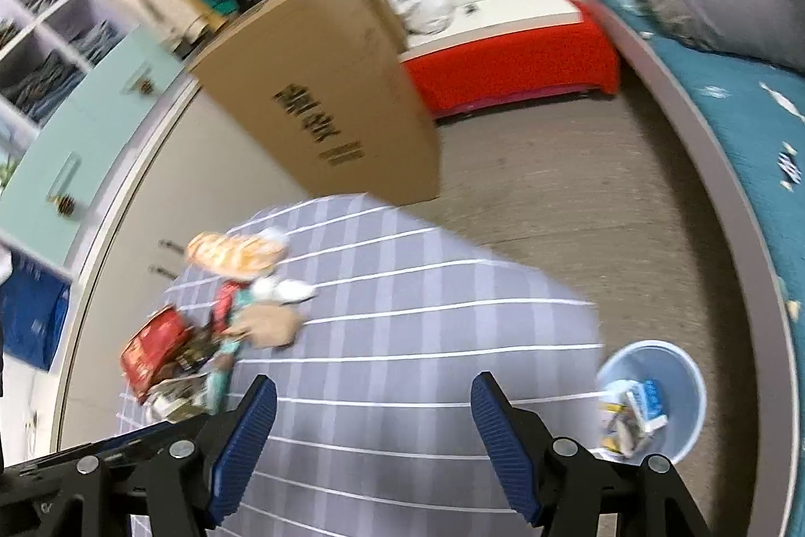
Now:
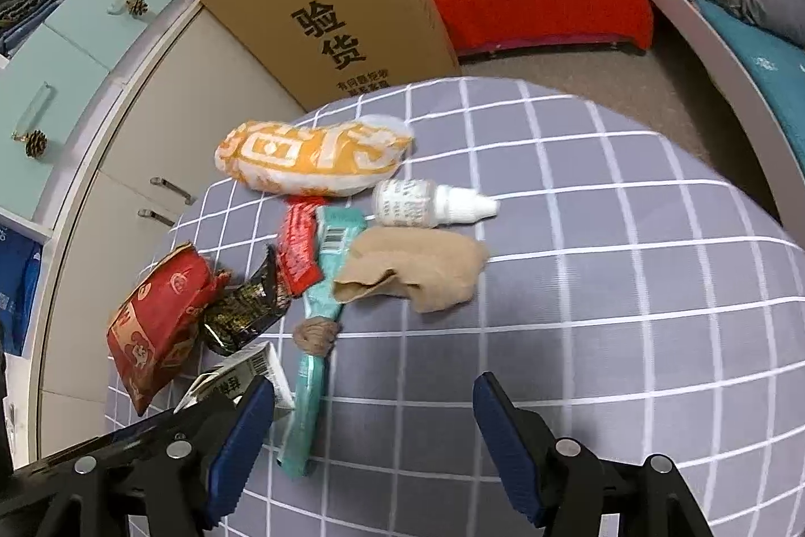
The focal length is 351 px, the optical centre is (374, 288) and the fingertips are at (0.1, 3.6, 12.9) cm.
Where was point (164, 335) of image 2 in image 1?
[157, 360]
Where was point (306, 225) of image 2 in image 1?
[228, 299]
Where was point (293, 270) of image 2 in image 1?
[220, 325]
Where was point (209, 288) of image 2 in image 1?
[183, 334]
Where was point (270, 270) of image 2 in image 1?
[210, 324]
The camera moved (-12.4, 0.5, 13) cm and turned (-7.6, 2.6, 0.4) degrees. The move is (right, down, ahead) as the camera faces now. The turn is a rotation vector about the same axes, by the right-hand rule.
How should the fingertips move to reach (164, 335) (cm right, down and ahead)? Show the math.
Same point in image 1: (157, 360)
Lens distortion: too large to triangulate
Depth ≈ 19.3 cm
Right of the camera ≈ -13.4 cm
Down from the camera ≈ 3.0 cm
From the fingertips = (right, down, depth) - fingertips = (-13.4, 3.0, 19.3) - (0.1, 3.6, 12.9) = (-13.5, -0.6, 6.4) cm
Between the fingers? no
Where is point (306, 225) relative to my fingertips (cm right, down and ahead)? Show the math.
Same point in image 1: (228, 299)
Lens distortion: too large to triangulate
Depth ≈ 19.4 cm
Right of the camera = (x - centre x) · depth / focal length = (306 - 374) · 19.4 / 351 = -3.8 cm
Down from the camera = (y - centre y) · depth / focal length = (225 - 288) · 19.4 / 351 = -3.5 cm
From the fingertips = (right, down, depth) - fingertips = (-3.8, -3.5, 19.4) - (0.1, 3.6, 12.9) = (-3.9, -7.1, 6.5) cm
Between the fingers? no
